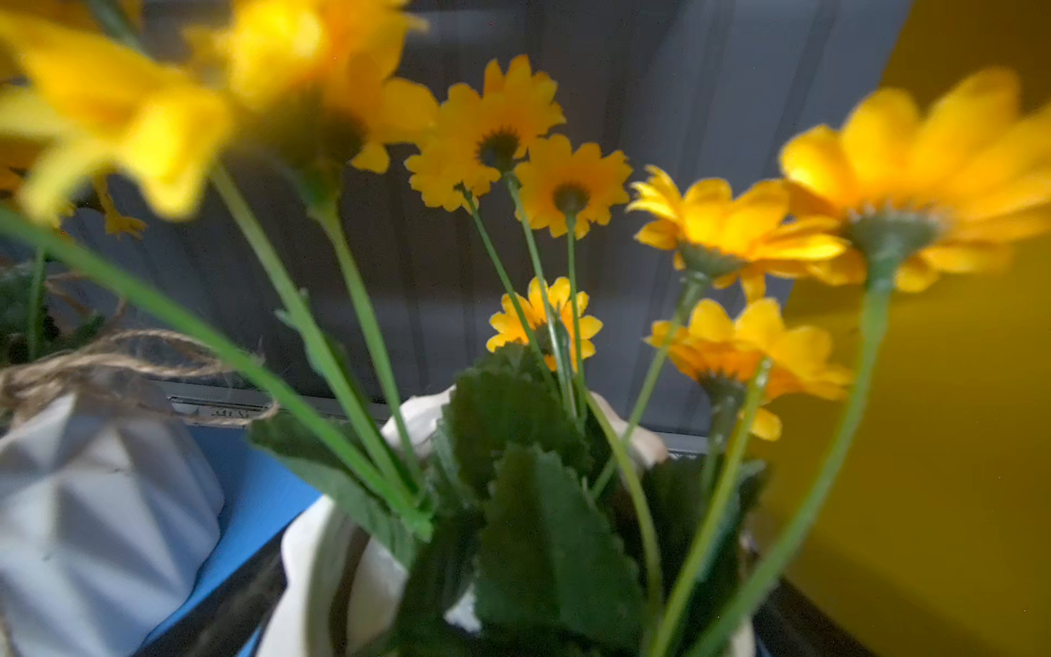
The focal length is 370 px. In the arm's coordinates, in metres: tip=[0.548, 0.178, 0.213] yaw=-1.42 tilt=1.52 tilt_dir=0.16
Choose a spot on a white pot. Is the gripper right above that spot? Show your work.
White pot: at (111, 494)
Where the gripper would land: (514, 533)
Offset right in the image: about -0.121 m
Offset up in the image: about 0.013 m
Image right, in the arm's axes = (cos(yaw), sin(yaw)) = (cos(-1.42), sin(-1.42)) = (0.150, -0.989)
Image up, in the arm's axes = (-sin(yaw), cos(yaw)) = (0.989, 0.150)
Move = offset right * image right + offset up * image up = -0.121 * (0.150, -0.989) + 0.013 * (0.989, 0.150) = (-0.005, 0.122) m
Goal = tip + move = (0.548, 0.178) + (-0.005, 0.122) = (0.543, 0.300) m
Length of the move = sqrt((-0.005)^2 + 0.122^2) = 0.122 m
Lined up (within 0.02 m)? 0.122 >= 0.02, so no
